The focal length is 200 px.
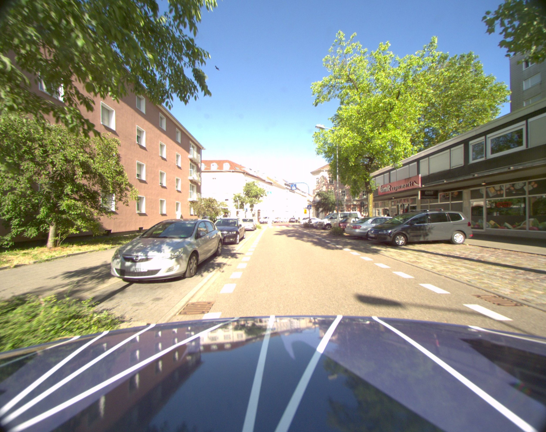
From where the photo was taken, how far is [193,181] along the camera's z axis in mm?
27096

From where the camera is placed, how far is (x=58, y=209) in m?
7.72

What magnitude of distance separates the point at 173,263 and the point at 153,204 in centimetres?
1596

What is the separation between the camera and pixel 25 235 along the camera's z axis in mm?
8636

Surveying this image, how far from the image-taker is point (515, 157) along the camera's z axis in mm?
11376

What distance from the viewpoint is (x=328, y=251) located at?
9.29 meters

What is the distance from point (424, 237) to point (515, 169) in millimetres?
7583

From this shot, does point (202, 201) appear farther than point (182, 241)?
Yes

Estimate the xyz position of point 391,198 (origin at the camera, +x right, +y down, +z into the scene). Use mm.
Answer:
(14019, -2034, 23471)

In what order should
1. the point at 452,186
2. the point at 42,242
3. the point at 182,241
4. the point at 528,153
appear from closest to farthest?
the point at 182,241 < the point at 42,242 < the point at 528,153 < the point at 452,186

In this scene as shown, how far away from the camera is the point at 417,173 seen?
62.7 feet

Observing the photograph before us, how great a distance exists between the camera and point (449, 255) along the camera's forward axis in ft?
26.1

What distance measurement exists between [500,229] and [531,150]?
462cm

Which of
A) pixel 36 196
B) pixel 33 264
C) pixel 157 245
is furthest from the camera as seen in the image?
pixel 36 196

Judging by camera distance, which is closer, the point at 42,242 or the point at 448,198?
the point at 42,242

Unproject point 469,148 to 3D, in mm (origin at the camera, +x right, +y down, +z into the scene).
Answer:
(13855, -4714, 14010)

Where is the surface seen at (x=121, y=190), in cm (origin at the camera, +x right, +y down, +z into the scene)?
(-724, -123, 952)

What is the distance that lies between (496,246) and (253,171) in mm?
47574

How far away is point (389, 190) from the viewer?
2012 cm

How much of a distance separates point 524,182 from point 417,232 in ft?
24.4

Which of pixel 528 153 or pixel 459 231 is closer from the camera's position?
pixel 459 231

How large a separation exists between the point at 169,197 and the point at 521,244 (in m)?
25.6

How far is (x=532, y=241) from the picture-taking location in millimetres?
10319
